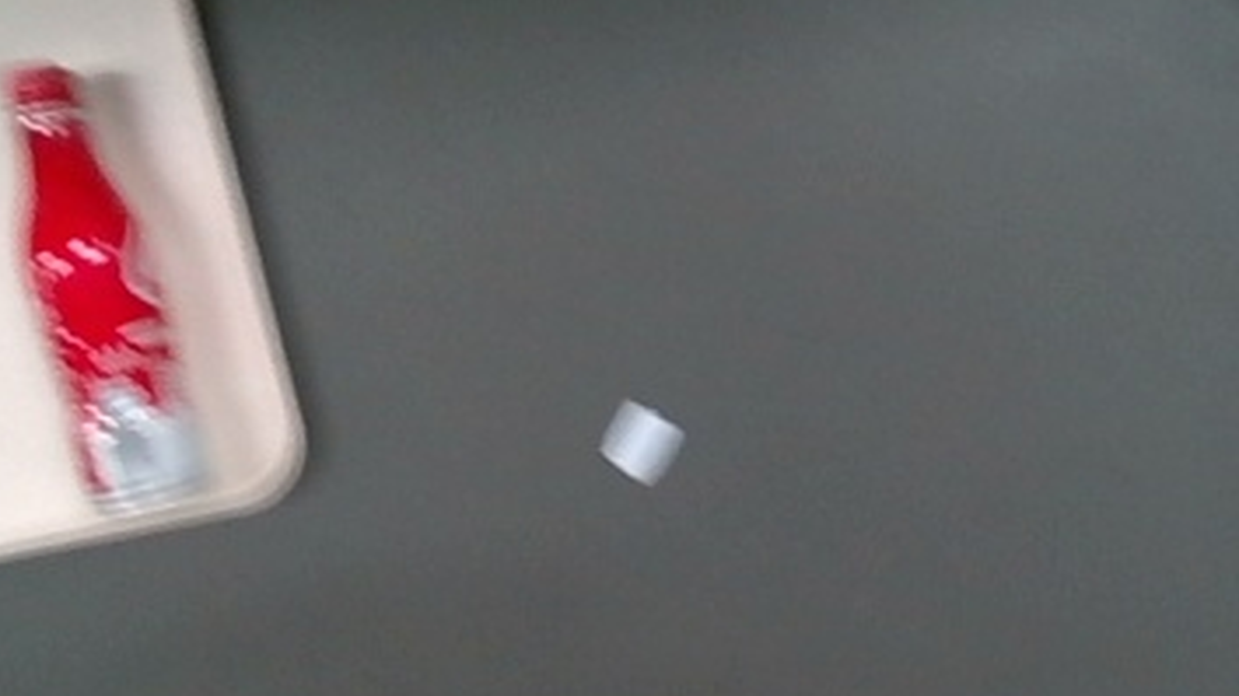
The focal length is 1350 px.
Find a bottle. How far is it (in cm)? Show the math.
Pixel: (99, 299)
Edges: (41, 64), (150, 506)
Apparent size = sqrt((150 - 41)^2 + (506 - 64)^2) = 455 px
Physical size: about 19.7 cm
Distance from the camera = focal length * physical size / apparent size = 1350 * 19.7 / 455 = 58.5 cm
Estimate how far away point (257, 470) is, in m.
0.62
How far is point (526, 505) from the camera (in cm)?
62.4
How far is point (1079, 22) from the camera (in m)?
0.59
